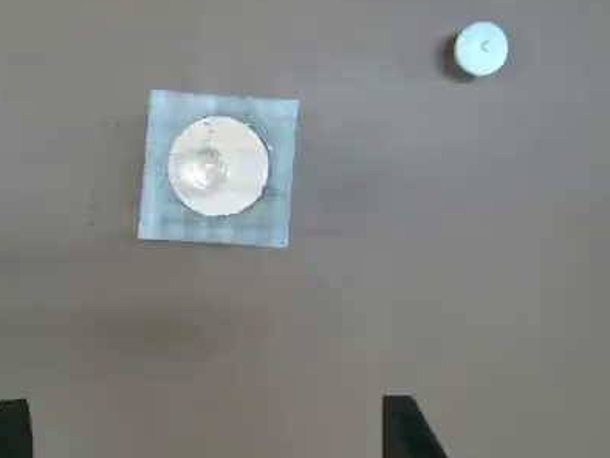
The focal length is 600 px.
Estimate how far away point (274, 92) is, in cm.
62.0
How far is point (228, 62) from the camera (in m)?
0.621
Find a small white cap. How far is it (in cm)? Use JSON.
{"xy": [482, 42], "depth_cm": 58.5}
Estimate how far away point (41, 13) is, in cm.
62.5
